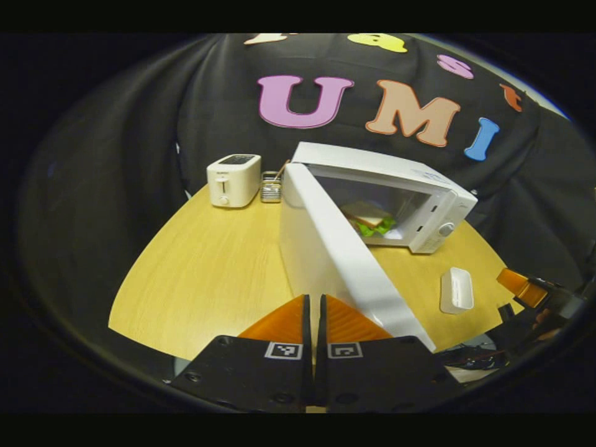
1. What's the depth of the small utensil holder at column 270, row 186 in this frame (centimeters)?
68.1 centimeters.
2. How far apart are the white microwave at column 378, row 171 and the white toaster at column 233, row 179 in real space, point to point (centimeters)?
39.6 centimeters.
3. Could you work out the distance between the point at column 282, row 285 and the small utensil holder at column 270, row 186 (centimeters)?
41.8 centimeters.
4. Work out how far the white toaster at column 233, row 179 is from the camera's viewpoint. (Unit: centimeters)
54.1 centimeters.
